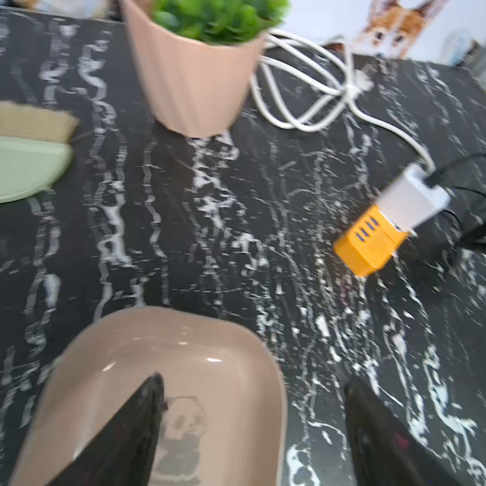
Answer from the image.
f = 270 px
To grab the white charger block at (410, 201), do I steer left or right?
right
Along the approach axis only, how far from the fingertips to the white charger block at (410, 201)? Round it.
About 21 centimetres along the axis.
